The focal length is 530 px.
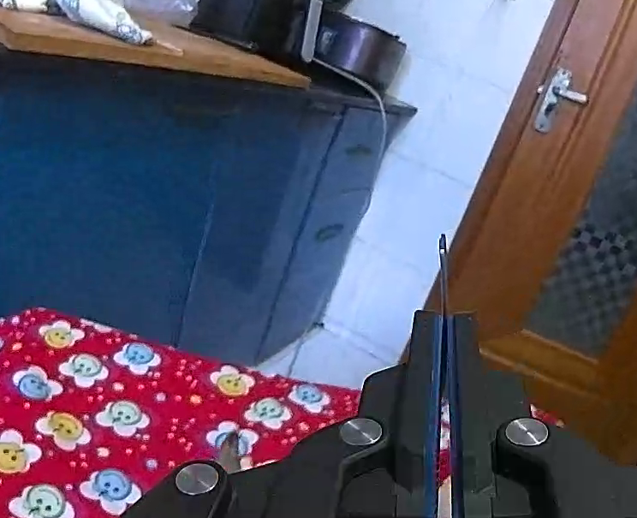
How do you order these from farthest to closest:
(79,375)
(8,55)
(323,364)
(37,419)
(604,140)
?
1. (323,364)
2. (604,140)
3. (8,55)
4. (79,375)
5. (37,419)

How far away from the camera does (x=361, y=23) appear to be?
1.257m

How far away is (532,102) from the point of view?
4.261 ft

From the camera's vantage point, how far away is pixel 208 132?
0.797 m

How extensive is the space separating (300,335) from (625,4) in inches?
53.82

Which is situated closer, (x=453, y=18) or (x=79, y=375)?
(x=79, y=375)

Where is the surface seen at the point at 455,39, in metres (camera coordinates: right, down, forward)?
(0.376, -0.628, 1.389)

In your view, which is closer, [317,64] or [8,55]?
[8,55]

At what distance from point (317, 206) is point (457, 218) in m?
0.457

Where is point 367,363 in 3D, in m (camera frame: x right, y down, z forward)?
(0.154, 0.348, 1.740)

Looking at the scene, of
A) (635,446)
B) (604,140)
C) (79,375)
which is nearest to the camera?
(79,375)

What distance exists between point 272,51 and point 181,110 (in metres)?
0.457

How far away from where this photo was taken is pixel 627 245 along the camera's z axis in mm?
1276

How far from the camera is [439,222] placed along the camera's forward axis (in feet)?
5.016

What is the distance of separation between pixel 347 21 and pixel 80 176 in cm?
89.7

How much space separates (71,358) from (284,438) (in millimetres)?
190

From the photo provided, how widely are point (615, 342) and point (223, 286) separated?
3.569 feet

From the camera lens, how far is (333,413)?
0.474 meters

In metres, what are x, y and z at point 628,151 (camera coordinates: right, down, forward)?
(0.820, -0.278, 1.214)

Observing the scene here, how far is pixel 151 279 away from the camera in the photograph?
86.0 cm

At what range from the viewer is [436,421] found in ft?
0.290

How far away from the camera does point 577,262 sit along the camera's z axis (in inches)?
52.95
